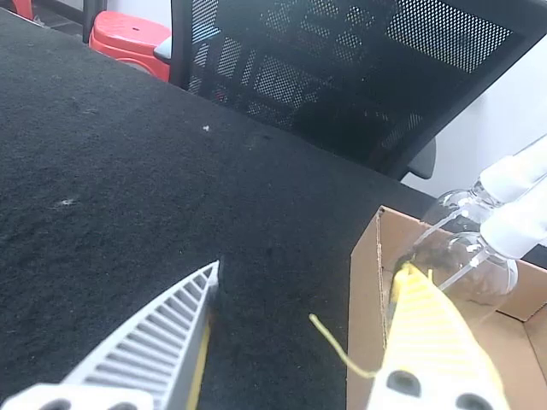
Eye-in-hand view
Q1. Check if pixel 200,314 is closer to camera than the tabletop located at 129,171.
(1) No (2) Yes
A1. (2) Yes

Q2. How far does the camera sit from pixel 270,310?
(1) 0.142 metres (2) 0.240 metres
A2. (2) 0.240 metres

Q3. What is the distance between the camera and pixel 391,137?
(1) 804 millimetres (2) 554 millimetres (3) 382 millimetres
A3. (2) 554 millimetres

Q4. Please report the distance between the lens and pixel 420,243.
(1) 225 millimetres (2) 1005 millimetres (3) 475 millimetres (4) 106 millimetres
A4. (1) 225 millimetres

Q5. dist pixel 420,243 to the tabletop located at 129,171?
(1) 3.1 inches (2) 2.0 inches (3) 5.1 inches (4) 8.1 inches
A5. (4) 8.1 inches

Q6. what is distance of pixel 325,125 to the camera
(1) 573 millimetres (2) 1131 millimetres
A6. (1) 573 millimetres

